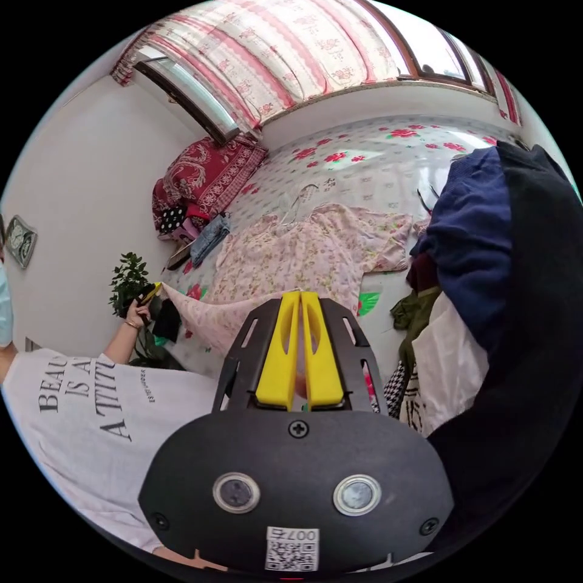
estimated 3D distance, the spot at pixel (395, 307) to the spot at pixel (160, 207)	1886 mm.
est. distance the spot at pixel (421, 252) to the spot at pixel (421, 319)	149 mm.
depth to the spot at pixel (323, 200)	696 mm.
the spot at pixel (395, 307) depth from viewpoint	361 mm.
